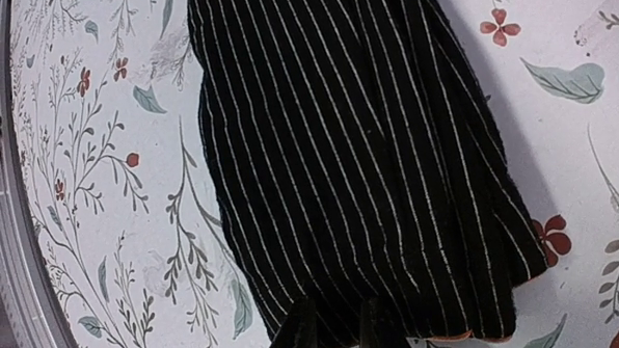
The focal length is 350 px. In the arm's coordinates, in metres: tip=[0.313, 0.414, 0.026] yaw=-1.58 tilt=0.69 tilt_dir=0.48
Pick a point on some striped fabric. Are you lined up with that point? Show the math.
Striped fabric: pixel (356, 157)
Where the gripper would land, going straight down: (339, 310)
Gap right in the picture: about 0.002 m
Gap up in the picture: about 0.045 m
Picture right, in the arm's axes = (cos(yaw), sin(yaw)) = (cos(-1.58), sin(-1.58)) = (-0.009, -1.000)
Picture up, in the arm's axes = (-sin(yaw), cos(yaw)) = (1.000, -0.009)
Move = gap right * picture right + gap up * picture up = 0.002 * (-0.009, -1.000) + 0.045 * (1.000, -0.009) = (0.045, -0.002) m
New position = tip + move = (0.313, 0.414) + (0.045, -0.002) = (0.358, 0.412) m
Length of the move = sqrt(0.045^2 + (-0.002)^2) = 0.045 m
Lined up (within 0.02 m)? 0.045 >= 0.02, so no
